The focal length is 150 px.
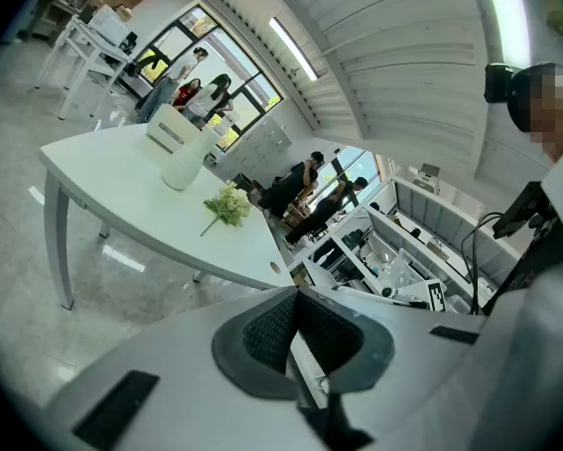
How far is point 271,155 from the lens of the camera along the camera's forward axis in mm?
3536

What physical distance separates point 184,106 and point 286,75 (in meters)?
2.586

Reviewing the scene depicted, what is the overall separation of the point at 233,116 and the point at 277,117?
108.8 centimetres

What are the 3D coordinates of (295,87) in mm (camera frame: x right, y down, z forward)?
(284, -3459, 2885)

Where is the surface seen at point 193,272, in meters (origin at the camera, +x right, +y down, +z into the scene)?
(-0.705, 0.382, 1.101)

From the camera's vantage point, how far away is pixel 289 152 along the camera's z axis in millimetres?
3671

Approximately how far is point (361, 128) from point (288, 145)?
187.8cm

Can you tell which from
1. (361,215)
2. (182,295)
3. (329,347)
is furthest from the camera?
(361,215)

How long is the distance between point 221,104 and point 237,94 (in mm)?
890

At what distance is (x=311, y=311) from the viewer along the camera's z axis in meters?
0.090

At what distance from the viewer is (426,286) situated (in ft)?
0.471

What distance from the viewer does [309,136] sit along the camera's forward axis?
3.659m

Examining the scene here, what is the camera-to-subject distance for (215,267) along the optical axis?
33.8cm

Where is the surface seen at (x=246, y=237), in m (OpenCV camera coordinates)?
(-0.131, 0.047, 0.562)

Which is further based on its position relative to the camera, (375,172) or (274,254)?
(375,172)

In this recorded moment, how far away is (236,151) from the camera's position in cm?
325.2

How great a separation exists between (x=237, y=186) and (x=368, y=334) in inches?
28.59

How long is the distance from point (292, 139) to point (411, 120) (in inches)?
111.16

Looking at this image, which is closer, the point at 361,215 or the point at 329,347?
the point at 329,347

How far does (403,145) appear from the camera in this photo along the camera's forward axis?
1.755 m

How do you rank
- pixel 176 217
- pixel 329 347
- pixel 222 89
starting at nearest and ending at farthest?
pixel 329 347 → pixel 176 217 → pixel 222 89

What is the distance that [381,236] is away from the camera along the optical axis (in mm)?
1471
